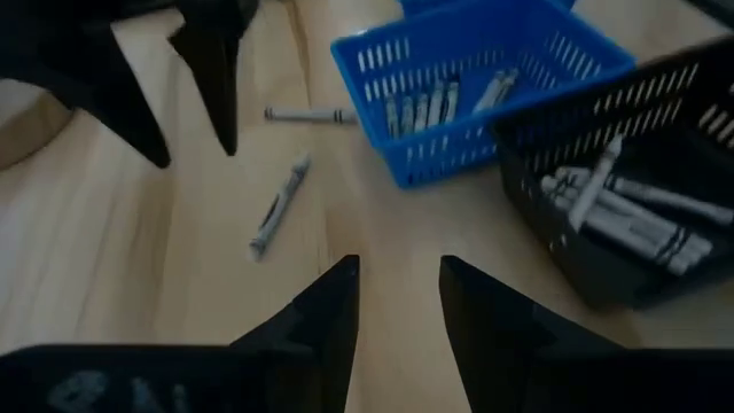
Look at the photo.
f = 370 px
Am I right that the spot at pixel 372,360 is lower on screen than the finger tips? yes
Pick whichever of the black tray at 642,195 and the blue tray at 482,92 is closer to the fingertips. black tray
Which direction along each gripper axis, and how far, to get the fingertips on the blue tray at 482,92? right 7.5 cm, up 4.3 cm, forward 20.0 cm
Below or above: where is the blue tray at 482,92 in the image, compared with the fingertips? above
